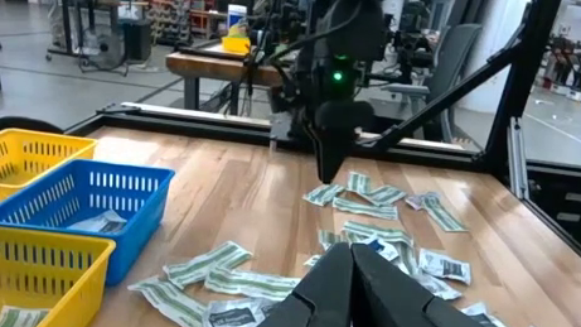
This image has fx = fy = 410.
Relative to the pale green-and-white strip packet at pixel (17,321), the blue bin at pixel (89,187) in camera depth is farther.
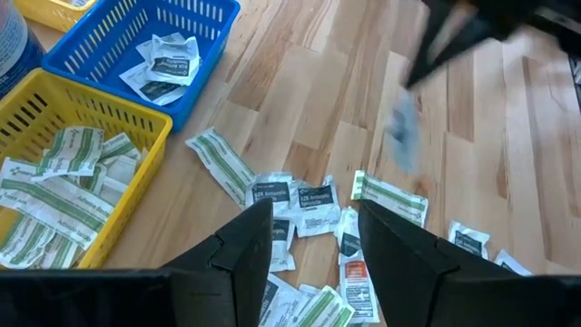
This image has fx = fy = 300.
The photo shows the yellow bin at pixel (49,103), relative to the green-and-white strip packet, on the left.
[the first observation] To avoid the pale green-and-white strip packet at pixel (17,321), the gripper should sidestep right.
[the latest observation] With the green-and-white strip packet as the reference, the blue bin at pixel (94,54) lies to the left in the picture.
